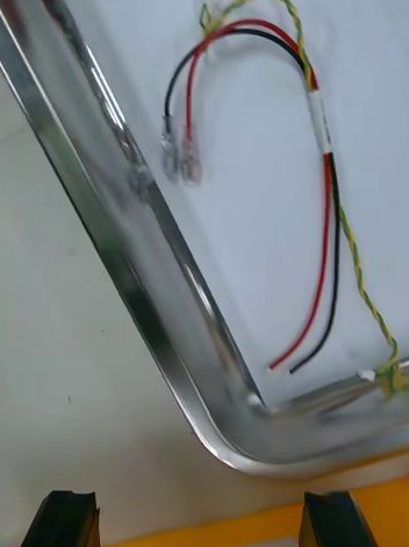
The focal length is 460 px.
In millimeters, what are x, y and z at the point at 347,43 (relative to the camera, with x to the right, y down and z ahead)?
(53, -85, 170)

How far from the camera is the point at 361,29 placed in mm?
168

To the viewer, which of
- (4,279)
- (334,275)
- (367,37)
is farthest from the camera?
(4,279)

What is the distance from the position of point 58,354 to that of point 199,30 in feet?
0.529

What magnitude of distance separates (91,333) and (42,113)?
105 millimetres

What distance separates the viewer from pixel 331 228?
189 millimetres

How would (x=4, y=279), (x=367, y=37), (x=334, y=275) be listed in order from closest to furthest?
(x=367, y=37)
(x=334, y=275)
(x=4, y=279)

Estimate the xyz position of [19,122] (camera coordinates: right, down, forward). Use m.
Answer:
(-0.081, -0.066, 0.201)

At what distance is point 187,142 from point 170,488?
0.178 metres

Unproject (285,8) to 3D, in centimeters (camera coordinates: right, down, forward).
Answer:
(3.0, -9.8, 17.0)

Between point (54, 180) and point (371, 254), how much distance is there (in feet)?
0.463

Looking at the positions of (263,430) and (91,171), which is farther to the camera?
(263,430)

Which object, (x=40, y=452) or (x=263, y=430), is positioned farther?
(x=40, y=452)

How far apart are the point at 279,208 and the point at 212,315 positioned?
5.5 cm

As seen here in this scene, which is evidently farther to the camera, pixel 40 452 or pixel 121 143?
pixel 40 452

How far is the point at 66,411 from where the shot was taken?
0.787 ft

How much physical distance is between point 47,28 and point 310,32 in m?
0.099

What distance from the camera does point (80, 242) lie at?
212mm

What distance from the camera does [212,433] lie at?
0.191 m

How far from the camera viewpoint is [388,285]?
192 mm

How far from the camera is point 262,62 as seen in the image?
176 millimetres

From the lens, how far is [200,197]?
0.194 metres

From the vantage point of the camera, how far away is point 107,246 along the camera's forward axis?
0.174m
